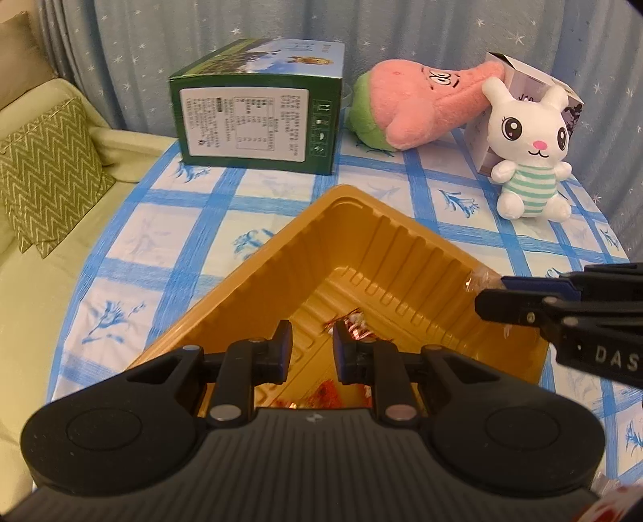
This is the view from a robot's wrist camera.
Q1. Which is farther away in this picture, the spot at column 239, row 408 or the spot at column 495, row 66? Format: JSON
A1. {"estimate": "spot at column 495, row 66"}

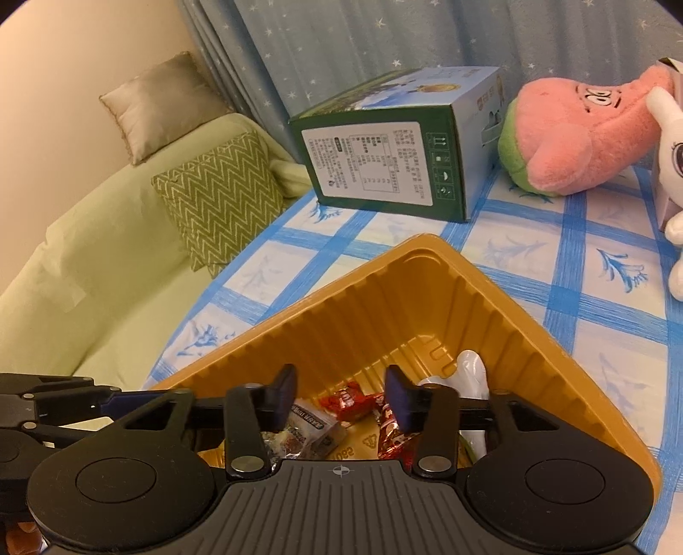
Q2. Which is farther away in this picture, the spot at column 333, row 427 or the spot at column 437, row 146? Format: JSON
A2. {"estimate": "spot at column 437, row 146"}

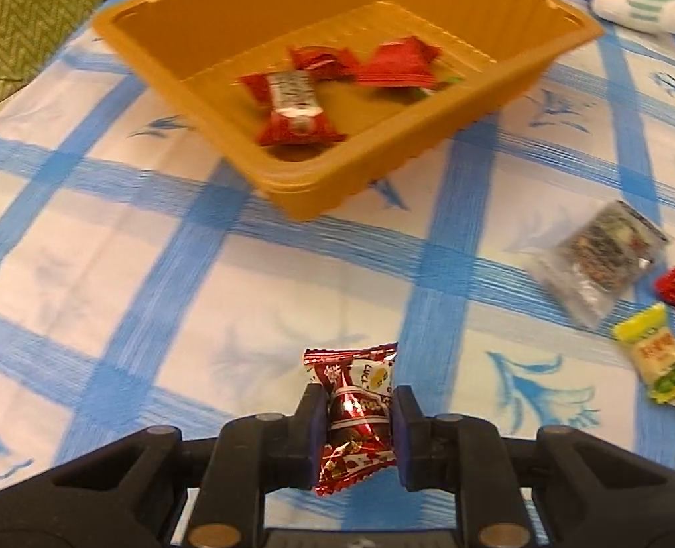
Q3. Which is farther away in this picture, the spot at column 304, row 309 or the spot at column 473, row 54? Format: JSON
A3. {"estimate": "spot at column 473, row 54"}

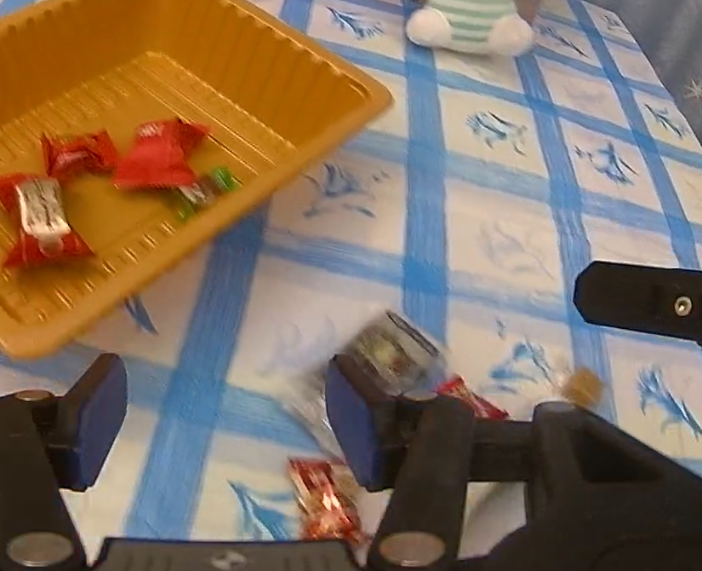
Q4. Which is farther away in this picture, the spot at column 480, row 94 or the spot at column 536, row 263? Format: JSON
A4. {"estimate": "spot at column 480, row 94"}

